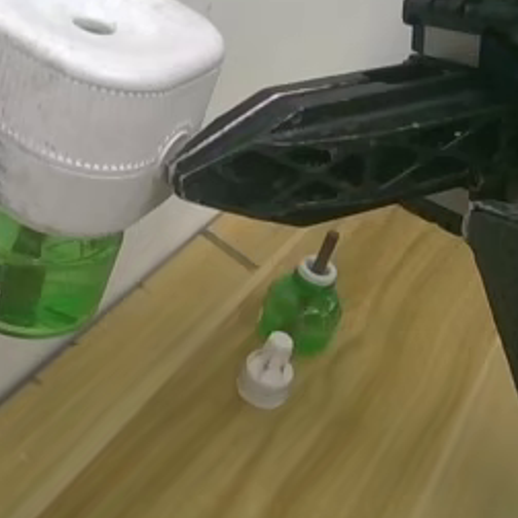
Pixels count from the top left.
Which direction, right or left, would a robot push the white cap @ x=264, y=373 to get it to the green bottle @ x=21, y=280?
left
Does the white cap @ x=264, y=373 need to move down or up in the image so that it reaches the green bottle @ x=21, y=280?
up
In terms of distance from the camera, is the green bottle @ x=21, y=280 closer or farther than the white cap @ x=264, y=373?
closer
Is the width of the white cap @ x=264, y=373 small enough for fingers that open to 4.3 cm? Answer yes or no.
yes
